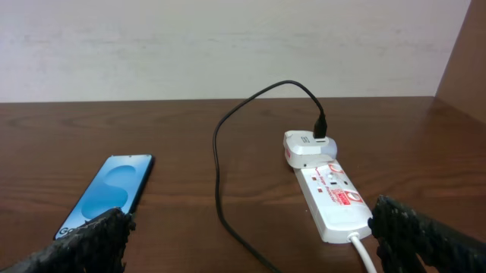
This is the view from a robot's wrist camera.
- Verify: TCP axis passes within 50 mm of the black plug.
- nope
- How far ahead of the fingertips is the phone, measured along the gripper's pointing direction in mm? Roughly is fine. Use a full sentence.
- In the gripper's forward direction, the gap from the tips to the phone measures 201 mm.
- Quick check: fingertips to the black plug, along the approach axis, how far in mm? Roughly is fine. Use a full sentence.
- The axial distance from the jaws to the black plug is 247 mm.
- Operator check: the phone left or right of TCP? Use a full sentence.
- Relative to the end effector, the phone falls on the left.
